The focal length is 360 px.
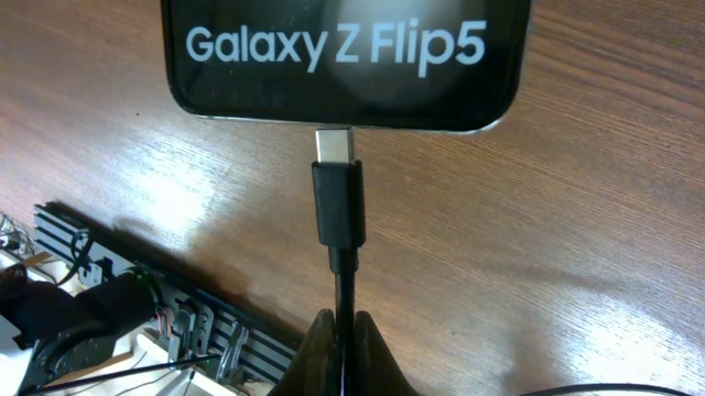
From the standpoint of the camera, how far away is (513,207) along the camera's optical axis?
0.290 meters

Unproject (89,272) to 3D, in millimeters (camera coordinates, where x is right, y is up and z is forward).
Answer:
(-319, -93, 435)

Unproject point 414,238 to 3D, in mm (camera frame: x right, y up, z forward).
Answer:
(59, -38, 324)

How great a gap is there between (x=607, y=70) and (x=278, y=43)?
0.907ft

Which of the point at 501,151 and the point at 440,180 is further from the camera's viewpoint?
the point at 440,180

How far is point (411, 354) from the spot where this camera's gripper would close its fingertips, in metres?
0.289

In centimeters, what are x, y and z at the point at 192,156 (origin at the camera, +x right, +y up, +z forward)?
(-17.2, 4.4, 39.0)

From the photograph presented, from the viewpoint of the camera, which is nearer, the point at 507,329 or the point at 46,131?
the point at 507,329

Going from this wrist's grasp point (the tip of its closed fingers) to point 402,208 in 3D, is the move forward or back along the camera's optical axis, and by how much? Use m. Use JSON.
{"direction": "forward", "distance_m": 0.227}

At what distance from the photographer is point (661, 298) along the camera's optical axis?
26.8 centimetres

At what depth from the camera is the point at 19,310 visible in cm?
29.3

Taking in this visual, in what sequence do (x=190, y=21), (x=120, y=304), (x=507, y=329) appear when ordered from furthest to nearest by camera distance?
(x=120, y=304) → (x=507, y=329) → (x=190, y=21)

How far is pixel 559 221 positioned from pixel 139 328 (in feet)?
1.480

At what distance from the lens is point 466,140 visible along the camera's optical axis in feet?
0.958

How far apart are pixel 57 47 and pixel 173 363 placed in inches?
15.62

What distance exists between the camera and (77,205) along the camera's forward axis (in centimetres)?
47.2

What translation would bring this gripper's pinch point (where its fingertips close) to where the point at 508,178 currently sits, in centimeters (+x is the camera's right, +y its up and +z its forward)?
(12.8, 4.9, 19.2)

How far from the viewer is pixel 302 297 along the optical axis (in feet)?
1.243

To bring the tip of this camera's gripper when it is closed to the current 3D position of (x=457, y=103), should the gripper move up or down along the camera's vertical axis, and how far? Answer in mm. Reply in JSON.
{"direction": "up", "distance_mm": 51}

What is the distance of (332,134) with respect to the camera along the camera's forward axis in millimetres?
80

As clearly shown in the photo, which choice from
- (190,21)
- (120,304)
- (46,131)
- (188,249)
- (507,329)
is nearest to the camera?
(190,21)

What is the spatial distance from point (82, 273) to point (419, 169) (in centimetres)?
43.4

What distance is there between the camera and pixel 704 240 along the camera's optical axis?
0.252 meters

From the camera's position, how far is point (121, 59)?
0.395m

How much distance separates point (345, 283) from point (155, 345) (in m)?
0.432

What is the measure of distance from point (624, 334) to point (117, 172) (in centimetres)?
54.3

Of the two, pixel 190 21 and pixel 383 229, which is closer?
pixel 190 21
